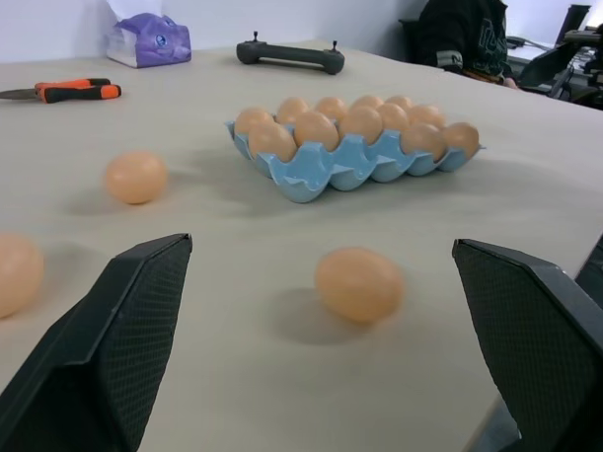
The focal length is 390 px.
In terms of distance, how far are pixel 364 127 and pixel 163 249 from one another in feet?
1.030

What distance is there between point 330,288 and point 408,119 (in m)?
0.241

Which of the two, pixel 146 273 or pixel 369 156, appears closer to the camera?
pixel 146 273

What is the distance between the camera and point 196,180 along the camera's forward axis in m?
0.347

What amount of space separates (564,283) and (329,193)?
0.910ft

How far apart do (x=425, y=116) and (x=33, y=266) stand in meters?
0.382

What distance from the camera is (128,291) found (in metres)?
0.066

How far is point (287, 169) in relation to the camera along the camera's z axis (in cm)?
32.9

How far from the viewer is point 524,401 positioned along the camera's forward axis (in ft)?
0.236

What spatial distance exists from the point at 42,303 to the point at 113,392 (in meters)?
0.178

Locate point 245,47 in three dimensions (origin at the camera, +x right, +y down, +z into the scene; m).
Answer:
(-0.110, -0.346, 0.745)

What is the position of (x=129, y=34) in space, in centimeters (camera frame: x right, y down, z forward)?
(-30.0, -33.6, 66.4)

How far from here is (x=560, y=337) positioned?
0.211 feet

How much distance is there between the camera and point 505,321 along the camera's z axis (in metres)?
0.079

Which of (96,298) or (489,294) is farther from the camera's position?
(489,294)

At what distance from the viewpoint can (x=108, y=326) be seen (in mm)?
60

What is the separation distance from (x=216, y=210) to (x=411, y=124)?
229 millimetres

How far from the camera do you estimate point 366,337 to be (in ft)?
0.666

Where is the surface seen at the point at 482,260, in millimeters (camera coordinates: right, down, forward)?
(42, 8, 90)

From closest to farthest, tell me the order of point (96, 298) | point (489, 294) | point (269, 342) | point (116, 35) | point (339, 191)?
point (96, 298) → point (489, 294) → point (269, 342) → point (339, 191) → point (116, 35)

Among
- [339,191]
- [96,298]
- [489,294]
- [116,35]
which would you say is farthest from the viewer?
[116,35]

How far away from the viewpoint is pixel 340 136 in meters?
0.369

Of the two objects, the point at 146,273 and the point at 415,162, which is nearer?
the point at 146,273
